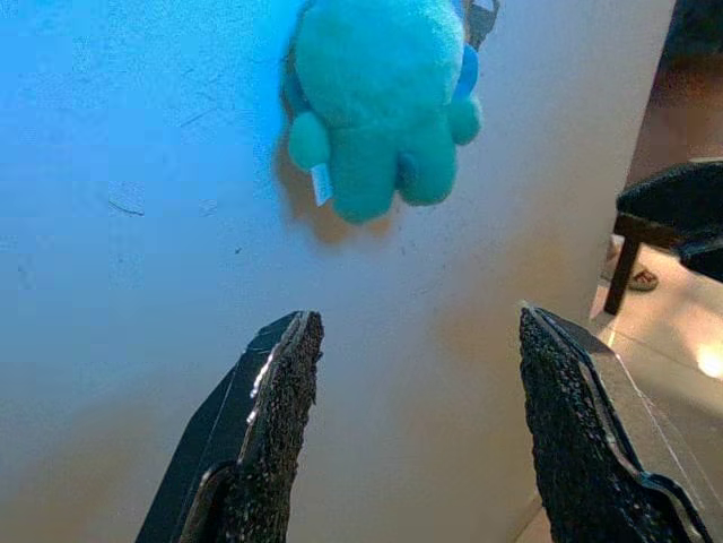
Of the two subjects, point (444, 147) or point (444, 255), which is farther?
point (444, 255)

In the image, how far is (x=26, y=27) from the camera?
132mm

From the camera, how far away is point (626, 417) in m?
0.072

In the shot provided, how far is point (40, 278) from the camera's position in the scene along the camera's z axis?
0.154 metres

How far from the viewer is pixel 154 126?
0.163 metres

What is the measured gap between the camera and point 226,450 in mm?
70

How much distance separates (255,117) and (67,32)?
6.7cm

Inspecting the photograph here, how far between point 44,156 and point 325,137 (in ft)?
0.338

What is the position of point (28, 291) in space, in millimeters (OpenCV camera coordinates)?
(-113, 7, 153)

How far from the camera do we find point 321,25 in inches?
7.09

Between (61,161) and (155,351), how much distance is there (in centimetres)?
8.1

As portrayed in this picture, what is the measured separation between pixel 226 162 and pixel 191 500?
146mm

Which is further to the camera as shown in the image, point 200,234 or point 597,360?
point 200,234

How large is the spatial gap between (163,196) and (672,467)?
17.0 cm

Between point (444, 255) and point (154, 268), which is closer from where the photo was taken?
point (154, 268)

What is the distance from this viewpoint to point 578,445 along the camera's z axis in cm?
7.8

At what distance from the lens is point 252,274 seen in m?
0.209

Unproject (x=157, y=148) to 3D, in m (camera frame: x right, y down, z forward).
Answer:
(-0.075, -0.044, 0.166)

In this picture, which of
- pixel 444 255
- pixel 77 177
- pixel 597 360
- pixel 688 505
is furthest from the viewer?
pixel 444 255

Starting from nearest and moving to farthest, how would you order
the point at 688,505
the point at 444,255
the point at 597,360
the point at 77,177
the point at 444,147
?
the point at 688,505 → the point at 597,360 → the point at 77,177 → the point at 444,147 → the point at 444,255

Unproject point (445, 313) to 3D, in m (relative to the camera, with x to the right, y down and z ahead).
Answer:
(0.058, 0.032, 0.335)

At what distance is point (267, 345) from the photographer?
93 millimetres

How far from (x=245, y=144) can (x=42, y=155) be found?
0.070 metres
